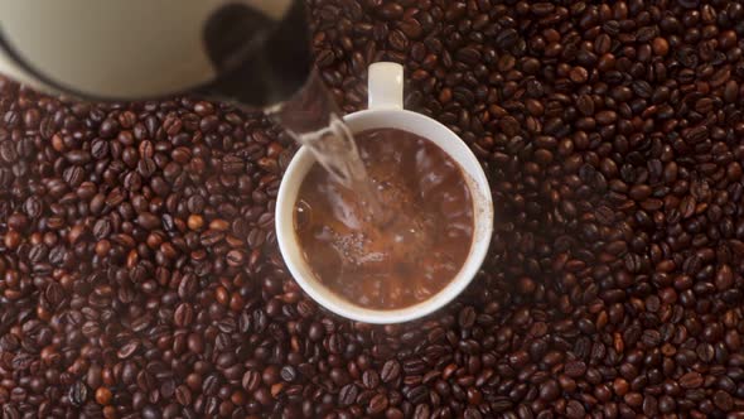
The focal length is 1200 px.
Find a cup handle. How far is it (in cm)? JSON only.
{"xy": [385, 86], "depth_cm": 52.4}
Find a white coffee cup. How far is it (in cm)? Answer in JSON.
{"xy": [421, 128], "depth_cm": 52.3}
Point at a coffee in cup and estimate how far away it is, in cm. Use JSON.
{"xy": [394, 234], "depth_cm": 52.3}
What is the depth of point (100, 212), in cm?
57.7
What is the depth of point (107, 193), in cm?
58.1
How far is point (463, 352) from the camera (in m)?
0.563
